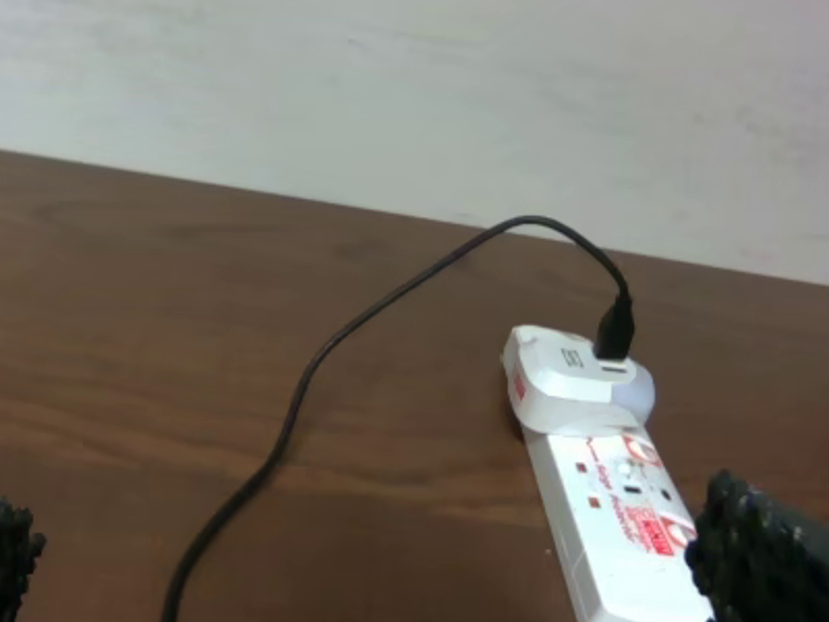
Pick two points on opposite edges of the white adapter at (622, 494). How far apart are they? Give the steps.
Physical size ≈ 6.4 cm
Opposite edges: (548, 517), (671, 480)
Size in the image = sqrt((671 - 548)^2 + (517 - 480)^2) = 128 px
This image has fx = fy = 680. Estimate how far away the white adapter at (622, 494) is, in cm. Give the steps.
Depth = focal length * physical size / size in the image = 680 * 6.4 / 128 = 34.0 cm
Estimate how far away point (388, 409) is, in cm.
38.0
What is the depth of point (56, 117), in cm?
59.0
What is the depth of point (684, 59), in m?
0.544
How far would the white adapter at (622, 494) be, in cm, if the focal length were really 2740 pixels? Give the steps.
Depth = focal length * physical size / size in the image = 2740 * 6.4 / 128 = 137.0 cm
